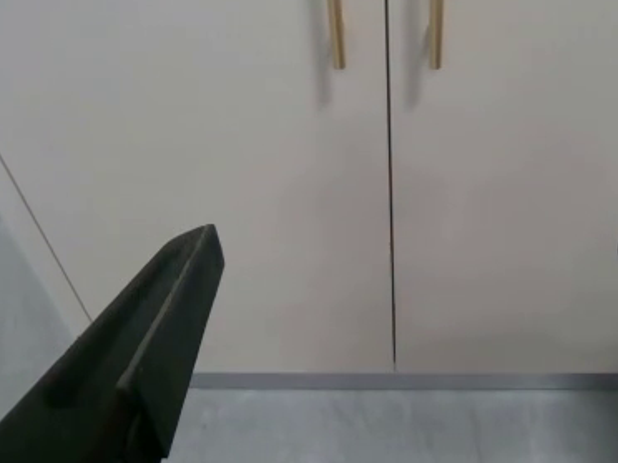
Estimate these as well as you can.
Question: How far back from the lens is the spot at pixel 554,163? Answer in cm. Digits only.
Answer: 52.9

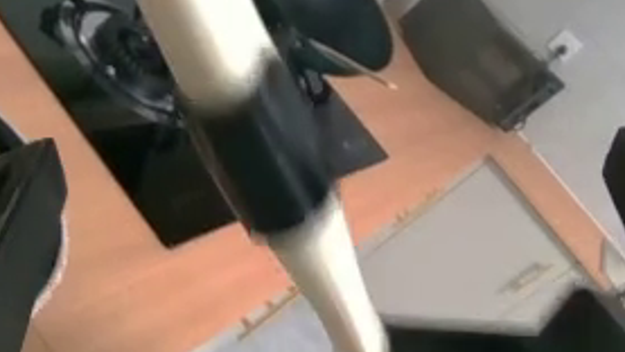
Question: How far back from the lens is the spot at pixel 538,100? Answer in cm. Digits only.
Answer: 191.8

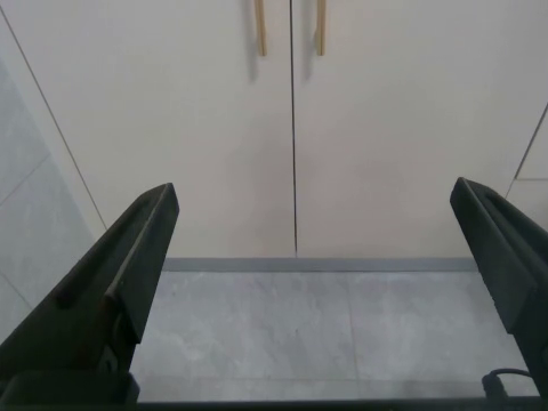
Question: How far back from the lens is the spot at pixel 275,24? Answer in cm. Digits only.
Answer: 52.8

